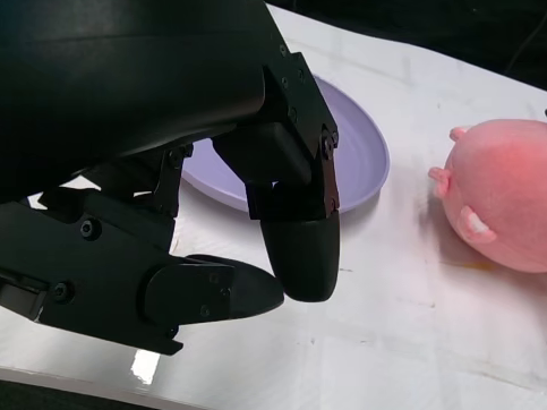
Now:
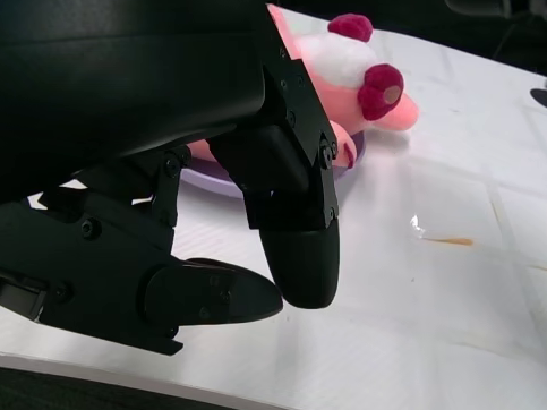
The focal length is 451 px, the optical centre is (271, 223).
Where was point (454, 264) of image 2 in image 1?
[472, 290]
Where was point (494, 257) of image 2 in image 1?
[510, 284]
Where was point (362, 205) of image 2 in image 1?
[383, 226]
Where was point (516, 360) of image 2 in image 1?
[532, 392]
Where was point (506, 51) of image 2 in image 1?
[519, 65]
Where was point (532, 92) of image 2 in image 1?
out of view
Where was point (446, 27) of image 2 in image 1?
[461, 38]
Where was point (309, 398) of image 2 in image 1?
out of view
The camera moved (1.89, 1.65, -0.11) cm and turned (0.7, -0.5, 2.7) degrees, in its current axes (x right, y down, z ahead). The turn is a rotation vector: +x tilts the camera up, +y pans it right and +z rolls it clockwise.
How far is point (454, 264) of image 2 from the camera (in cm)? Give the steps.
In image 1: (472, 290)
Lens distortion: small
With the camera's turn undone = (472, 290) rotated by (-0.7, 0.5, -2.7) degrees = (480, 286)
Shift in x = 480 − 454 = 26 px
Pixels from centre = 480 − 271 = 209 px
Depth = (focal length × move right − pixels from centre × move ahead) / shift = (451 × 1.89 − 209 × (-0.11)) / 26 = (852.39 − (-22.99)) / 26 = 875.38 / 26 = 33.7 cm
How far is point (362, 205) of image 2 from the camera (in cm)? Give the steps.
In image 1: (383, 226)
Lens distortion: small
With the camera's turn undone = (383, 226) rotated by (-0.7, 0.5, -2.7) degrees = (387, 226)
Shift in x = 387 − 362 = 25 px
Pixels from centre = 387 − 271 = 116 px
Depth = (focal length × move right − pixels from centre × move ahead) / shift = (451 × 1.89 − 116 × (-0.11)) / 25 = (852.39 − (-12.76)) / 25 = 865.15 / 25 = 34.6 cm
